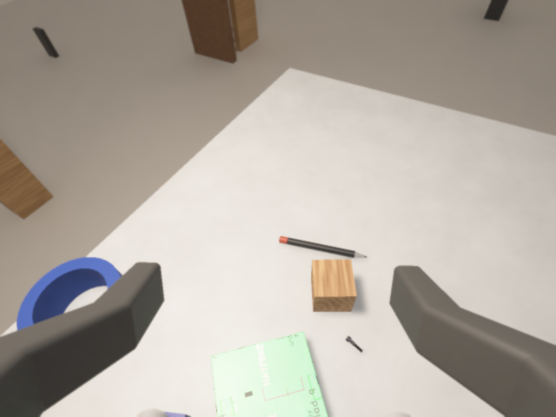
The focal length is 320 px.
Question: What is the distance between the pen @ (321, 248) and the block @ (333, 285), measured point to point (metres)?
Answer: 0.077

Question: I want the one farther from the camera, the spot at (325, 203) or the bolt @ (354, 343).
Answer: spot at (325, 203)

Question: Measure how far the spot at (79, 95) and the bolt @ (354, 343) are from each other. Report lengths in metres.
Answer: 2.515

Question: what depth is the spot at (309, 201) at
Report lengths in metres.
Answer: 0.470

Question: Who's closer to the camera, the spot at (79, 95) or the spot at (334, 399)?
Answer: spot at (334, 399)

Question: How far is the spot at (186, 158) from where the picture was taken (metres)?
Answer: 1.731

